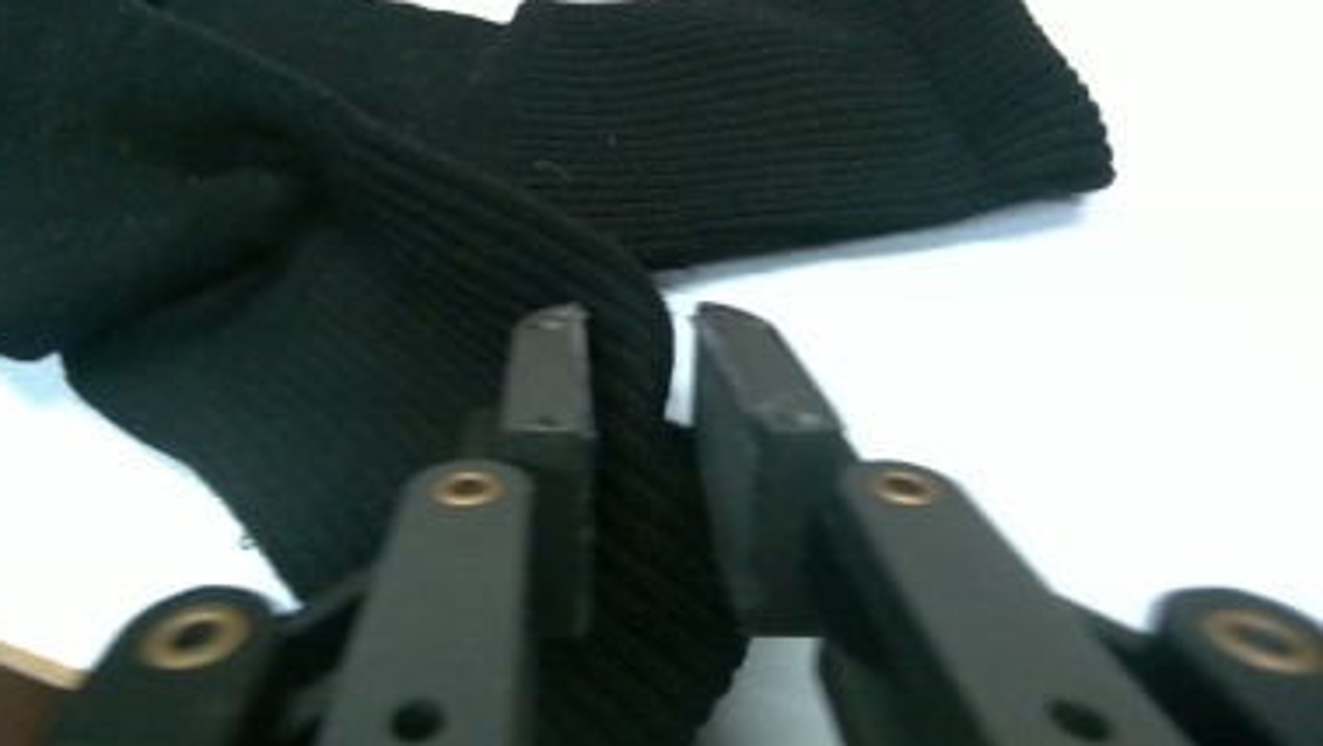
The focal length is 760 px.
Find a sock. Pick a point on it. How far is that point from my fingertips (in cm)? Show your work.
Where the fingertips would meet: pixel (639, 373), depth ≈ 11.2 cm
Sock: pixel (141, 204), depth ≈ 14.1 cm
Ahead = object depth - fingertip depth = 14.1 - 11.2 = 2.9 cm
Right of the fingertips ≈ -9.0 cm
Down from the fingertips ≈ -3.0 cm
Total distance = √(ahead² + right² + down²) = √(2.9² + (-9.0)² + (-3.0)²) = 9.9 cm
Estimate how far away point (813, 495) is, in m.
0.072
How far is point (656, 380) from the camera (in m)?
0.097
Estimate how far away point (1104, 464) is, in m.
0.104
